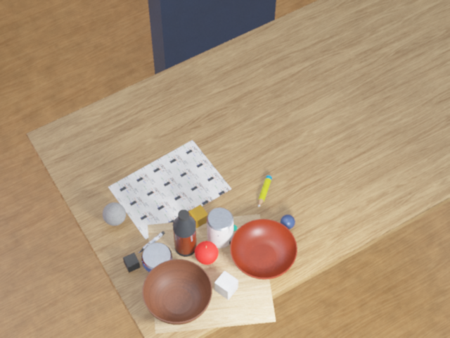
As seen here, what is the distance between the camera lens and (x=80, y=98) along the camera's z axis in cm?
408.4

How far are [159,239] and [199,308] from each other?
0.249 meters

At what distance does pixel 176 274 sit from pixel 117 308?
104.6cm

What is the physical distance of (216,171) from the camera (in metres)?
2.781

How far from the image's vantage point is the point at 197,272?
2552 millimetres

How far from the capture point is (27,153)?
393.0 cm

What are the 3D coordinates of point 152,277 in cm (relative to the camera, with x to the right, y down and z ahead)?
(-19.6, 29.4, 254.2)

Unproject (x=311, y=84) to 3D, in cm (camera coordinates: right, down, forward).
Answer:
(27.5, -26.6, 295.6)

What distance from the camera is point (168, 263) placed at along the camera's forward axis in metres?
2.547

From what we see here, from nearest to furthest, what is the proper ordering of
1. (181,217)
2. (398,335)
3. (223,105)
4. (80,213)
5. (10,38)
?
(181,217) < (80,213) < (223,105) < (398,335) < (10,38)

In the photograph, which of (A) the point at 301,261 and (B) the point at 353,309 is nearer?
(A) the point at 301,261

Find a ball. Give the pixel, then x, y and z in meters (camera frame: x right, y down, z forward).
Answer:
(114, 214), at (-0.312, 0.128, 2.630)

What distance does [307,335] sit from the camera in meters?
3.498

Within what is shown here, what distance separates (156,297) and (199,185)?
0.383 m

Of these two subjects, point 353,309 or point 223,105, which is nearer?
point 223,105

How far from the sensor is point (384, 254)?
3681 millimetres

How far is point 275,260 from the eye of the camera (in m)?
2.620

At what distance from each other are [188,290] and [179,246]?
12.4cm
